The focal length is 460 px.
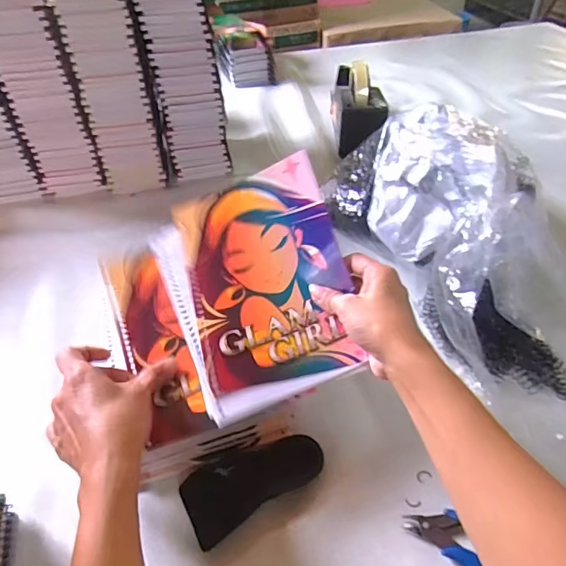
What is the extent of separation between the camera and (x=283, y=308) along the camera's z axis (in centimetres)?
42.4

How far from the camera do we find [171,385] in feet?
1.321

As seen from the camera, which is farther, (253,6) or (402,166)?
(253,6)

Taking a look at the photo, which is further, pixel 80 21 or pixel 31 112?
pixel 31 112

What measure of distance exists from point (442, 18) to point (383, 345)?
197.9 cm

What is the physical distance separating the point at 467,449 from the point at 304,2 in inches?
67.17

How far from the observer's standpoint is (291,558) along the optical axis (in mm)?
356

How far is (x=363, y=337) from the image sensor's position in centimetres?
35.0

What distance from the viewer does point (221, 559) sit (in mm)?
355

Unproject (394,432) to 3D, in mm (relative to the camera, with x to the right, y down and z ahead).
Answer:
(102, 136, 422)

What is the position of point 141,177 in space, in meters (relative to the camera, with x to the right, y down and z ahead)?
(-0.224, -0.166, 0.732)

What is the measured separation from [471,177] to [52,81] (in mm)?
557

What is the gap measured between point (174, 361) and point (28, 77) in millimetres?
479

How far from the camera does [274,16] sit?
5.331 ft

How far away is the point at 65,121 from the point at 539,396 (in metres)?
0.694

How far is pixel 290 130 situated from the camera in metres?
0.876

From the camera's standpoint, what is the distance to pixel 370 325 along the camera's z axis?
1.136 ft

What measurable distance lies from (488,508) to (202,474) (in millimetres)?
228

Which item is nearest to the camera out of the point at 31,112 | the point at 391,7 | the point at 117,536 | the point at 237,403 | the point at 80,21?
the point at 117,536

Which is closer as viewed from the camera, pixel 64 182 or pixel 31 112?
pixel 31 112

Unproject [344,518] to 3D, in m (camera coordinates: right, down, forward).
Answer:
(0.050, 0.190, 0.375)

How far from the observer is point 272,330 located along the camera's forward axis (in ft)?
1.363

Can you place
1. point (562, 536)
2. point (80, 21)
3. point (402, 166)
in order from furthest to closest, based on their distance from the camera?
point (80, 21) → point (402, 166) → point (562, 536)
